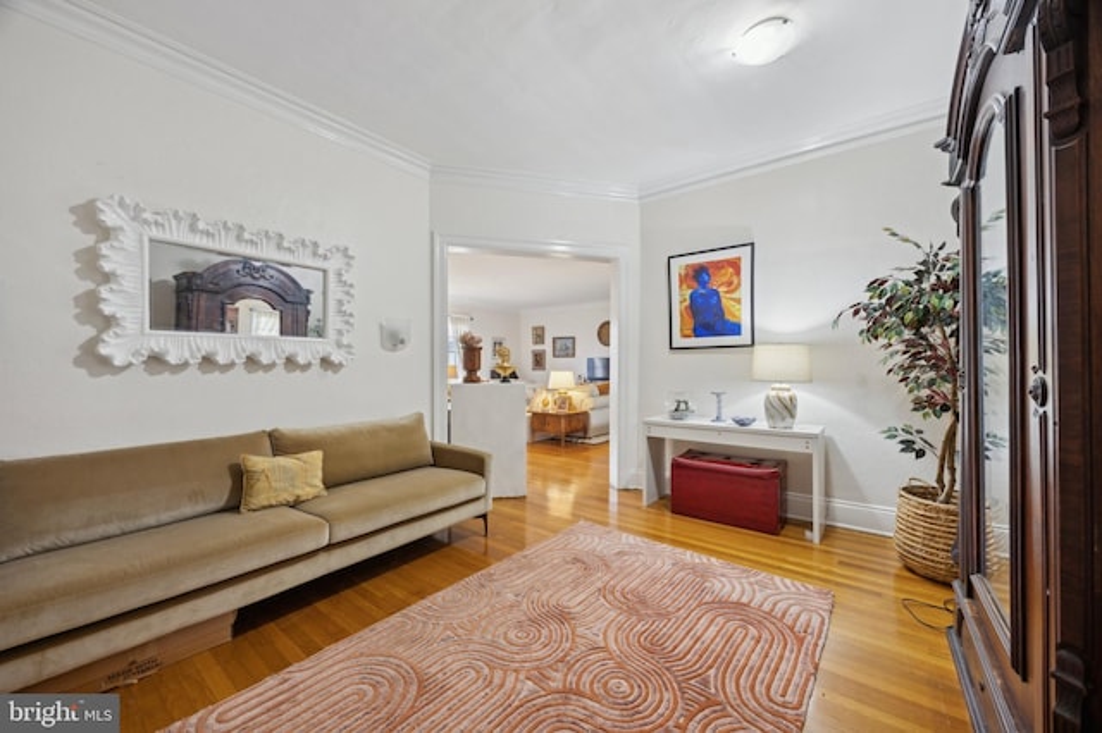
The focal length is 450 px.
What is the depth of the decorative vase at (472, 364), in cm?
410.9
